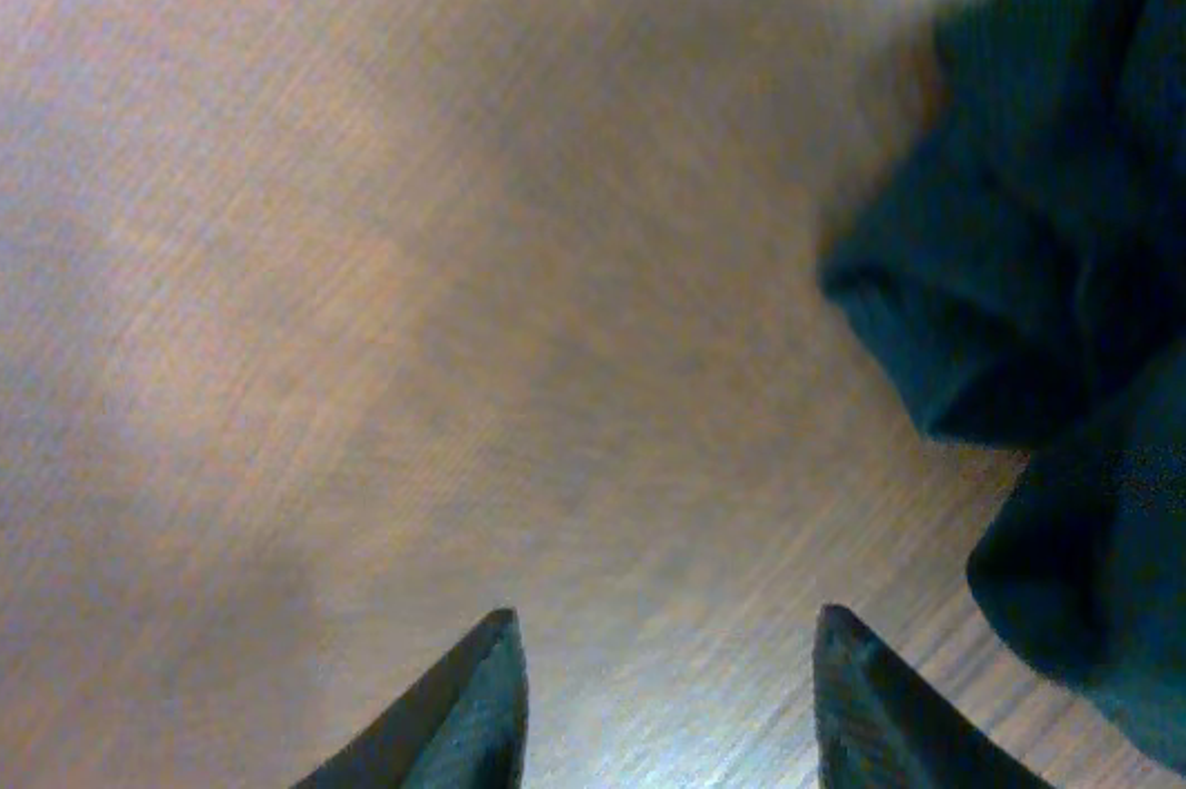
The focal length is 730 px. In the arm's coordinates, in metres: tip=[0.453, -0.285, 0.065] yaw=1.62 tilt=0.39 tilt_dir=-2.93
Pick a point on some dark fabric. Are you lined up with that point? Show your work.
Dark fabric: at (1106, 268)
Spot straight below the gripper: (690, 520)
Offset right in the image ≈ 0.076 m
Offset up in the image ≈ 0.053 m
Image right, in the arm's axes = (cos(yaw), sin(yaw)) = (cos(1.62), sin(1.62)) = (-0.049, 0.999)
Image up, in the arm's axes = (-sin(yaw), cos(yaw)) = (-0.999, -0.049)
Move = offset right * image right + offset up * image up = 0.076 * (-0.049, 0.999) + 0.053 * (-0.999, -0.049) = (-0.057, 0.073) m
Target = tip + move = (0.453, -0.285) + (-0.057, 0.073) = (0.396, -0.212) m
Distance to move = sqrt((-0.057)^2 + 0.073^2) = 0.093 m
Lined up (within 0.02 m)? 0.093 >= 0.02, so no
